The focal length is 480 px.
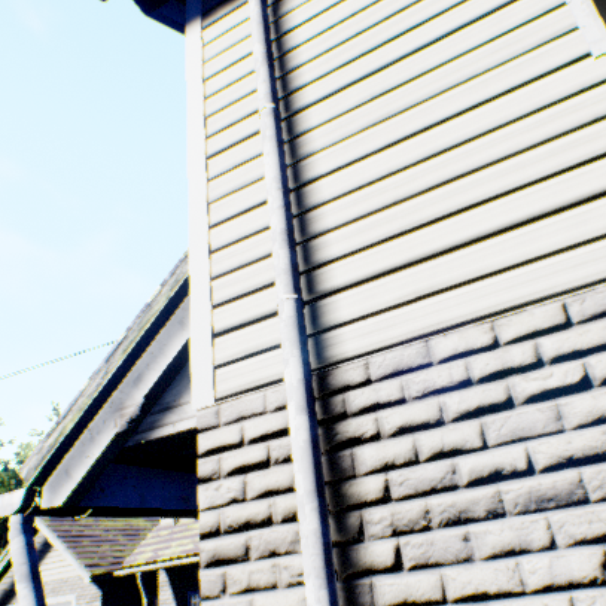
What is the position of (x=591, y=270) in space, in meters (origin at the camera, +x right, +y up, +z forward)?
(1.04, 0.12, 1.64)

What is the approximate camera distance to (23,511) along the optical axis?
106 inches

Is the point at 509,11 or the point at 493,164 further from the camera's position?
the point at 509,11

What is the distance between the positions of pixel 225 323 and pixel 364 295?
0.74m

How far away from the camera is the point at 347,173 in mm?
2411

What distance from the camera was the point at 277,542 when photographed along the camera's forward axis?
182 centimetres

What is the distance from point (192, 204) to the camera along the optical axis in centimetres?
288

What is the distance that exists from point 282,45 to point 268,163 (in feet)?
3.31

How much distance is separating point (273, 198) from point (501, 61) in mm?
1210

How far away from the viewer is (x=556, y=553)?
1.34m

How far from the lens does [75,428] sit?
2704mm

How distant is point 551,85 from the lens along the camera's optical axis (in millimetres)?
2033

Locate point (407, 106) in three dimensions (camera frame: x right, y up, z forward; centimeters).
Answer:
(52, 94, 239)

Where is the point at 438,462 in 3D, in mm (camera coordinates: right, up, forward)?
(492, -580, 1631)

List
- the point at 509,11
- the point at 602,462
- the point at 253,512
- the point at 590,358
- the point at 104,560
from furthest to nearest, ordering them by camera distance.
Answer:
the point at 104,560, the point at 509,11, the point at 253,512, the point at 590,358, the point at 602,462

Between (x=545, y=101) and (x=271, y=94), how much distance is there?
142 cm

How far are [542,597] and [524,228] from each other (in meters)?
1.31

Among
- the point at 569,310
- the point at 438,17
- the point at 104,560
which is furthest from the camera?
the point at 104,560

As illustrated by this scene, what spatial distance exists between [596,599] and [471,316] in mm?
1016

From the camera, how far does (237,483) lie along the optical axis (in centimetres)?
202

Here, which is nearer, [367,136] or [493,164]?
[493,164]

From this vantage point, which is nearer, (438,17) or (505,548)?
(505,548)

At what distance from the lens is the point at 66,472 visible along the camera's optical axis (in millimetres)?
2703
